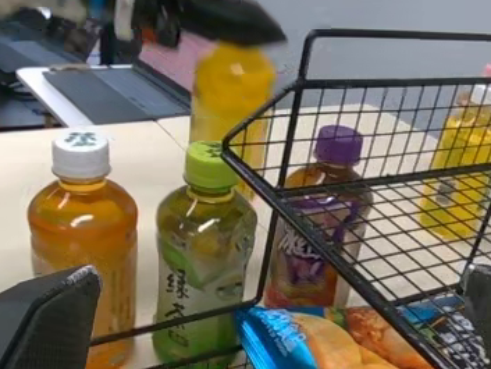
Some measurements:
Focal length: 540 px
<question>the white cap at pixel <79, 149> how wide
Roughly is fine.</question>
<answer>Approximately 3 cm.</answer>
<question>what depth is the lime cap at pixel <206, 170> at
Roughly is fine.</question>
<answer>It's about 29 cm away.</answer>
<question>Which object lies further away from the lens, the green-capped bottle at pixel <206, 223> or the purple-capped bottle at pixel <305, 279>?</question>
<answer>The farther one is the purple-capped bottle.</answer>
